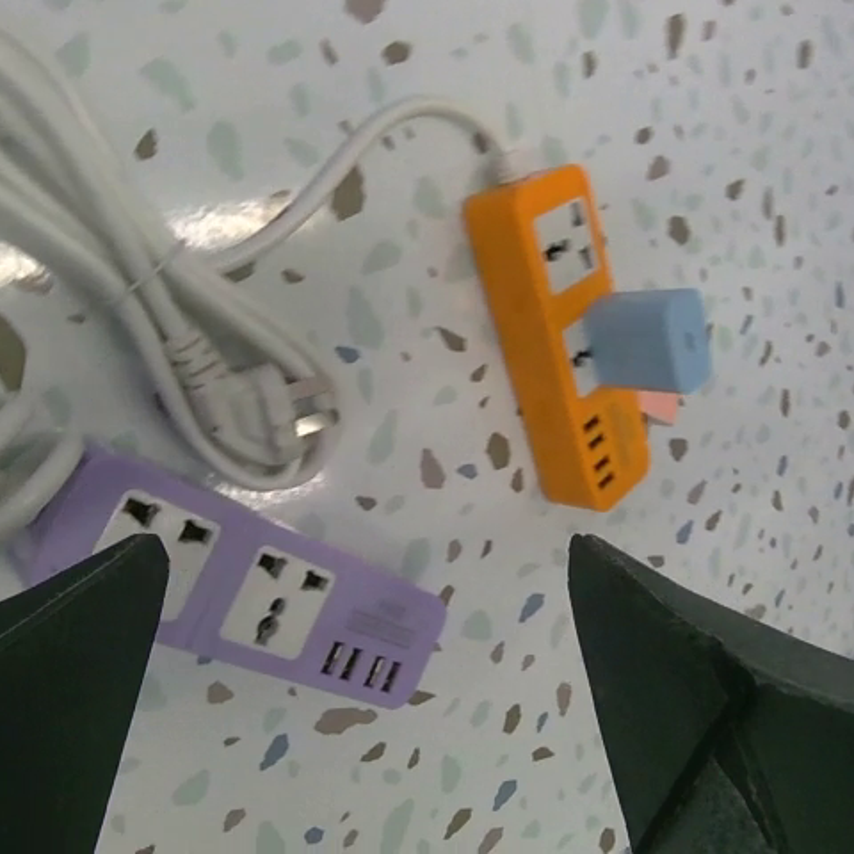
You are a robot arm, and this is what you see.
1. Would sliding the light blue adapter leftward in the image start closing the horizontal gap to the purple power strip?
yes
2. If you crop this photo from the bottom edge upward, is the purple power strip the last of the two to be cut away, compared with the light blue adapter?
no
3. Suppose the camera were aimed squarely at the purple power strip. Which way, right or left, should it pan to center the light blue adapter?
right
